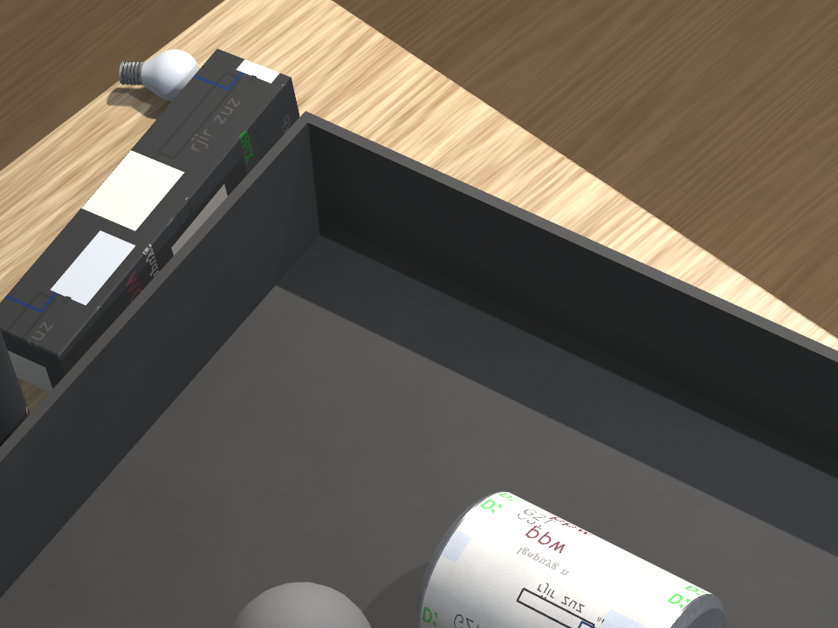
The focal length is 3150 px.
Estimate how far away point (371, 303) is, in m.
1.47
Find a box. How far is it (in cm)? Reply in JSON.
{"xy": [144, 214], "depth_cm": 147.8}
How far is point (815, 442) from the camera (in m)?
1.38
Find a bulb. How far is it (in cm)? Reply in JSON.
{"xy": [161, 72], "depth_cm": 155.4}
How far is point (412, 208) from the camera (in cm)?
144.8
